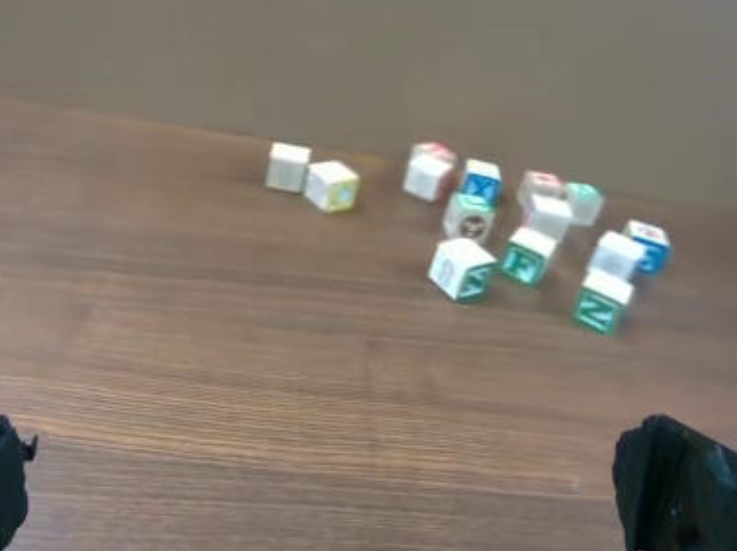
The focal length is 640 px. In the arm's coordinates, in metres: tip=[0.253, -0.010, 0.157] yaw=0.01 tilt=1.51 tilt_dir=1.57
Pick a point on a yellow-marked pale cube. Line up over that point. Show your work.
Yellow-marked pale cube: pixel (333, 182)
Where the gripper would land: below the image
Error right in the image ≈ 0.026 m
Error up in the image ≈ 0.397 m
Image right, in the arm's axes = (cos(yaw), sin(yaw)) = (cos(0.01), sin(0.01)) = (1.000, 0.010)
Image up, in the arm's axes = (-sin(yaw), cos(yaw)) = (-0.010, 1.000)
Move = error right · image right + error up · image up = 0.026 · (1.000, 0.010) + 0.397 · (-0.010, 1.000) = (0.022, 0.397) m
Goal = tip + move = (0.253, -0.010) + (0.022, 0.397) = (0.275, 0.387) m
Distance to move = √(0.022² + 0.397²) = 0.398 m
Already lined up (within 0.02 m)? 0.398 ≥ 0.02, so no
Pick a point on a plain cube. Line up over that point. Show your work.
Plain cube: pixel (462, 264)
Where the gripper would land: below the image
Error right in the image ≈ 0.117 m
Error up in the image ≈ 0.302 m
Image right, in the arm's axes = (cos(yaw), sin(yaw)) = (cos(0.01), sin(0.01)) = (1.000, 0.010)
Image up, in the arm's axes = (-sin(yaw), cos(yaw)) = (-0.010, 1.000)
Move = error right · image right + error up · image up = 0.117 · (1.000, 0.010) + 0.302 · (-0.010, 1.000) = (0.114, 0.303) m
Goal = tip + move = (0.253, -0.010) + (0.114, 0.303) = (0.367, 0.293) m
Distance to move = √(0.114² + 0.303²) = 0.324 m
Already lined up (within 0.02 m)? 0.324 ≥ 0.02, so no
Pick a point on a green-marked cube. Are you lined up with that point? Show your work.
Green-marked cube: pixel (606, 294)
Where the gripper would land: below the image
Error right in the image ≈ 0.219 m
Error up in the image ≈ 0.291 m
Image right, in the arm's axes = (cos(yaw), sin(yaw)) = (cos(0.01), sin(0.01)) = (1.000, 0.010)
Image up, in the arm's axes = (-sin(yaw), cos(yaw)) = (-0.010, 1.000)
Move = error right · image right + error up · image up = 0.219 · (1.000, 0.010) + 0.291 · (-0.010, 1.000) = (0.216, 0.293) m
Goal = tip + move = (0.253, -0.010) + (0.216, 0.293) = (0.469, 0.283) m
Distance to move = √(0.216² + 0.293²) = 0.364 m
Lined up (within 0.02 m)? 0.364 ≥ 0.02, so no
